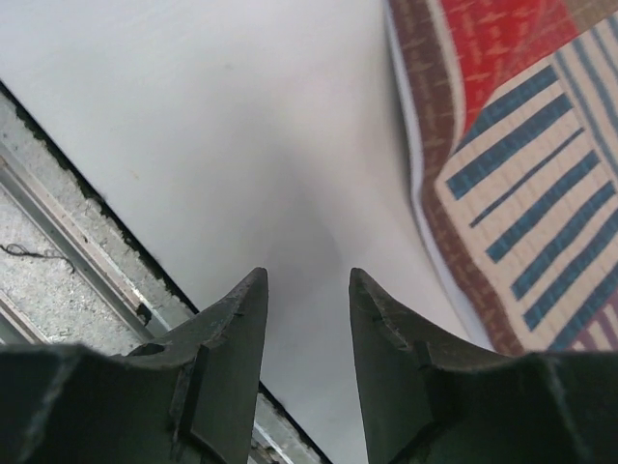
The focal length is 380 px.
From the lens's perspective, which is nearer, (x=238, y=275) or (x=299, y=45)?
(x=238, y=275)

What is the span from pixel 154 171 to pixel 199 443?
0.330 ft

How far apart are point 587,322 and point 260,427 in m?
0.205

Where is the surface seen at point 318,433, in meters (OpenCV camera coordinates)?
(0.002, 0.082, 0.151)

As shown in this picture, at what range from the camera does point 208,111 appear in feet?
0.485

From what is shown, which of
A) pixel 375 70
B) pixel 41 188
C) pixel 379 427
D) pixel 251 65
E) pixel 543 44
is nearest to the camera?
pixel 379 427

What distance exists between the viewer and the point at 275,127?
158mm

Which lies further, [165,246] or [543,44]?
[543,44]

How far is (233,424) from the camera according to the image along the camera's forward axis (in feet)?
0.263

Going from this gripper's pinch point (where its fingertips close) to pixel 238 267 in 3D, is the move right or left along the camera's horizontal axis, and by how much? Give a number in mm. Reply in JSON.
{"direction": "left", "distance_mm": 26}

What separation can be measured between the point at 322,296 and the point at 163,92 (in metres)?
0.101

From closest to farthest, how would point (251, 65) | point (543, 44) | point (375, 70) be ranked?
point (251, 65)
point (375, 70)
point (543, 44)

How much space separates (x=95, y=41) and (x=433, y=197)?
6.17 inches

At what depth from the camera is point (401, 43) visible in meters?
0.189

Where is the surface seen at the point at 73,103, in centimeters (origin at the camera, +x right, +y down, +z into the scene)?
(-8.2, -4.3, 12.9)

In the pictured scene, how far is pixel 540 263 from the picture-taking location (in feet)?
0.705

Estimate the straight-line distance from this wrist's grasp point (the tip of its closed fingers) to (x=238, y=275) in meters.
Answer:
0.027

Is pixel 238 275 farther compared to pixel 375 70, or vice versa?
pixel 375 70

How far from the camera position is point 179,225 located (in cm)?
13.8

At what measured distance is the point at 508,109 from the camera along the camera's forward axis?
0.219m

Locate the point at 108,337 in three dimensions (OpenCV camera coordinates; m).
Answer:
(-0.068, 0.036, 0.125)

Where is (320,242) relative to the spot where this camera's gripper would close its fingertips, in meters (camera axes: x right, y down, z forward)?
(0.005, -0.011, 0.011)

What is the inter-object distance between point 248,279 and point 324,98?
0.091 m

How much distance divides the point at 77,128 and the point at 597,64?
1.054 ft

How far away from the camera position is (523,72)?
22.8 centimetres

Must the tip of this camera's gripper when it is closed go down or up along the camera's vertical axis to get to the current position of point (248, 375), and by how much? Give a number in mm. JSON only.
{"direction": "down", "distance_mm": 22}

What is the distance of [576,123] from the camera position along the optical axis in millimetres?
245
